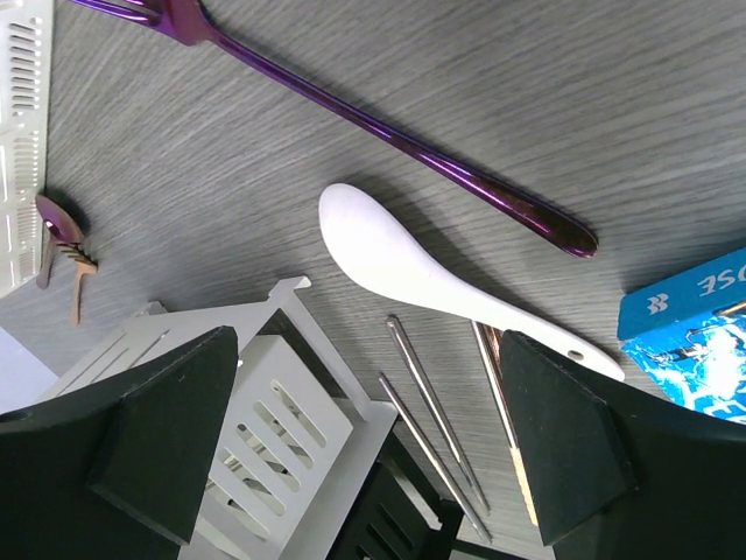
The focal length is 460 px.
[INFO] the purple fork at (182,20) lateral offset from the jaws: left: 7 centimeters
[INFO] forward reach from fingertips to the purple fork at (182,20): 9 centimeters
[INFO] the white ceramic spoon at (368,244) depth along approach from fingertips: 4 centimeters
